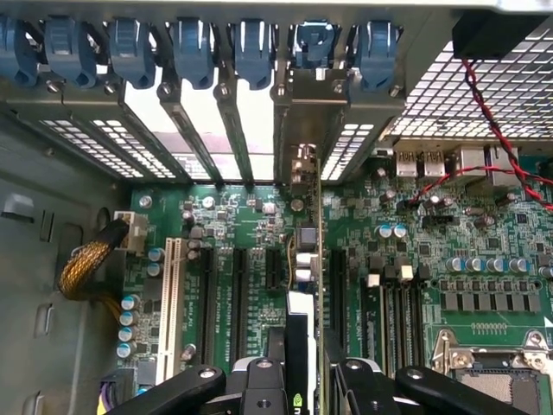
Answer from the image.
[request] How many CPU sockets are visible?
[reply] One
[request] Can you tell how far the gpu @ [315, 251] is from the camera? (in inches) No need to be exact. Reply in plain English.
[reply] From the viewpoint of this photo, the gpu @ [315, 251] is 6 inches away.
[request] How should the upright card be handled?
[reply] Hold it by its edges or bracket and pull it straight out of the slot after releasing any latch, without touching the contacts.
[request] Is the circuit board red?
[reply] No, the circuit board is green.
